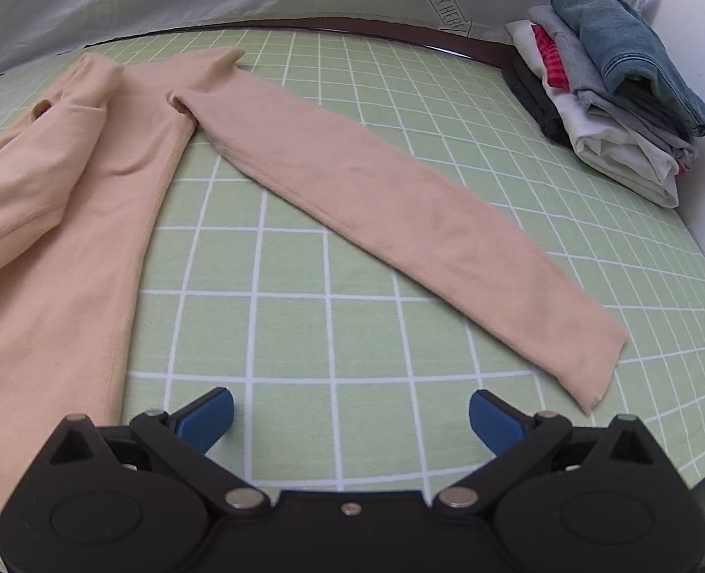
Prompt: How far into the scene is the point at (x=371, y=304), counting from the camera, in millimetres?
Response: Its depth is about 193 mm.

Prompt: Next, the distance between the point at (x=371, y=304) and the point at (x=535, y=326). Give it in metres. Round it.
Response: roughly 0.10 m

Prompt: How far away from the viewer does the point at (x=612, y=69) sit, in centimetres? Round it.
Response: It's 26 cm away.

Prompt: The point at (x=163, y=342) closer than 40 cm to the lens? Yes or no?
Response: yes

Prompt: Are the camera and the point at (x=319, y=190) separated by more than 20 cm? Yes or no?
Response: yes

